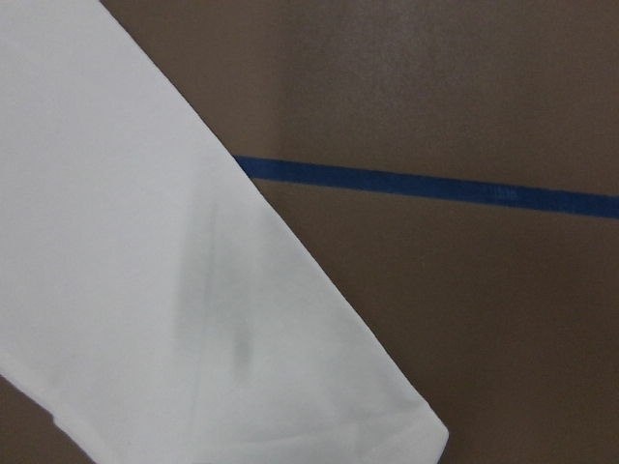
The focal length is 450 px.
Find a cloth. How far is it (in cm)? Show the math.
Location: (179, 333)
Edge pixels: (22, 389), (262, 198)
Size in pixels = sqrt((262 - 22)^2 + (389 - 198)^2) = 307 px
True size ≈ 14.8 cm
Depth = focal length * true size / size in pixels = 450 * 14.8 / 307 = 21.7 cm
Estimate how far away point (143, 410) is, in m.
0.209
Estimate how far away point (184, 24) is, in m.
0.223
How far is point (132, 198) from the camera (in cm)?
21.8
